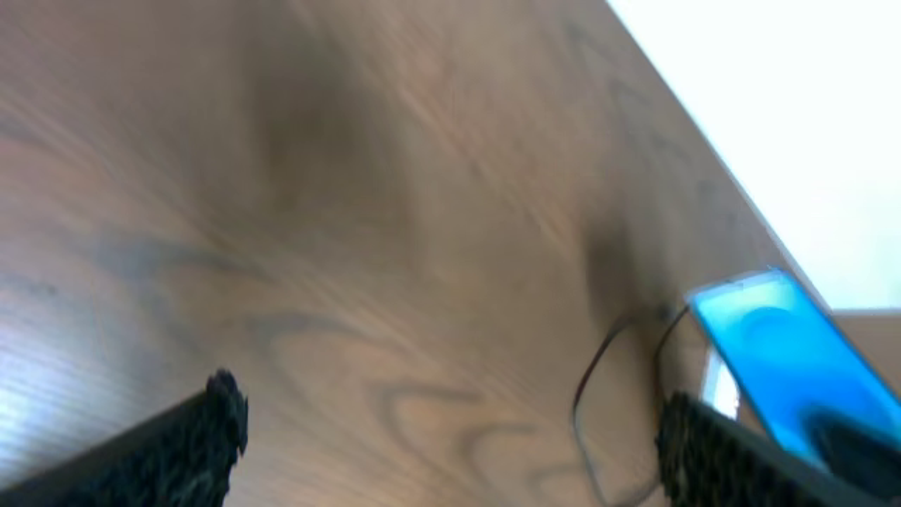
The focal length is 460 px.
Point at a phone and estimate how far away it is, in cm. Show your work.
Position in the image: (805, 378)
Endpoints: (751, 403), (839, 330)
Size in the image = √((839 − 751)² + (403 − 330)²) = 114 px
Actual size ≈ 7.4 cm
Distance = focal length × actual size ÷ size in the image = 460 × 7.4 ÷ 114 = 29.9 cm
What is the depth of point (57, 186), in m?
0.257
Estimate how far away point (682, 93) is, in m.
0.671
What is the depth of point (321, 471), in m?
0.330
